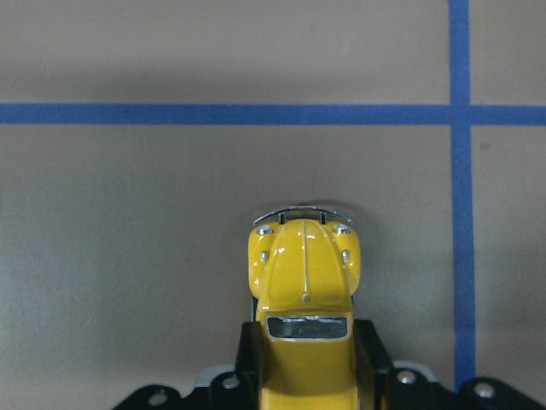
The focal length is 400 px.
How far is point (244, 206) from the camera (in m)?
0.189
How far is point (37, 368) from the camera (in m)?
0.184
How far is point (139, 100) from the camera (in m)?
0.189
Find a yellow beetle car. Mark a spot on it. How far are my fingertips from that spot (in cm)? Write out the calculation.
Where the fingertips would meet: at (305, 348), depth ≈ 16.0 cm
Yellow beetle car: at (304, 258), depth ≈ 15.3 cm
Ahead = object depth − fingertip depth = 15.3 − 16.0 = -0.7 cm
Right of the fingertips ≈ -0.1 cm
Down from the fingertips ≈ -3.7 cm
Total distance = √(ahead² + right² + down²) = √((-0.7)² + (-0.1)² + (-3.7)²) = 3.8 cm
